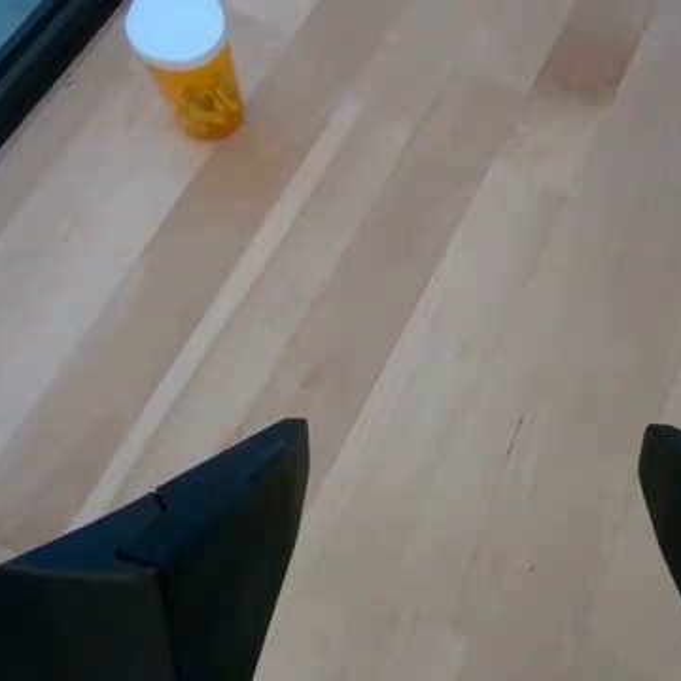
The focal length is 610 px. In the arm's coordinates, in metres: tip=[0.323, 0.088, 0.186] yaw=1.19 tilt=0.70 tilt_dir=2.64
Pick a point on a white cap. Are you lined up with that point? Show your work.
White cap: at (165, 27)
Where the gripper would land if lowered vertically: (405, 523)
Offset right in the picture ≈ -0.119 m
Offset up in the picture ≈ 0.219 m
Picture right, in the arm's axes = (cos(yaw), sin(yaw)) = (cos(1.19), sin(1.19)) = (0.372, 0.928)
Picture up, in the arm's axes = (-sin(yaw), cos(yaw)) = (-0.928, 0.372)
Move = offset right · picture right + offset up · picture up = -0.119 · (0.372, 0.928) + 0.219 · (-0.928, 0.372) = (-0.248, -0.029) m
Goal = tip + move = (0.323, 0.088) + (-0.248, -0.029) = (0.075, 0.059) m
Length of the move = √((-0.248)² + (-0.029)²) = 0.250 m
Lined up (within 0.02 m)? 0.250 ≥ 0.02, so no
